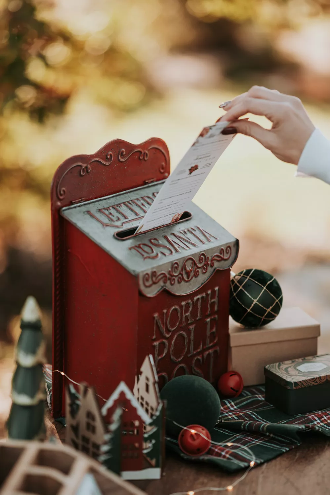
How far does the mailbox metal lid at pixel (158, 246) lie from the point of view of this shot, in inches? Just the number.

47.3

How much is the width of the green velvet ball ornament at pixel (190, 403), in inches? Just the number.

3.2

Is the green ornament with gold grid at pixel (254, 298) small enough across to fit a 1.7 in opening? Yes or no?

no

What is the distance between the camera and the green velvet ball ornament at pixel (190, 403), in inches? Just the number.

44.9

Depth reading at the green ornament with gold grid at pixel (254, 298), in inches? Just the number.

50.4

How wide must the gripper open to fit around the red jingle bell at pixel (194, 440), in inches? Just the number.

1.6

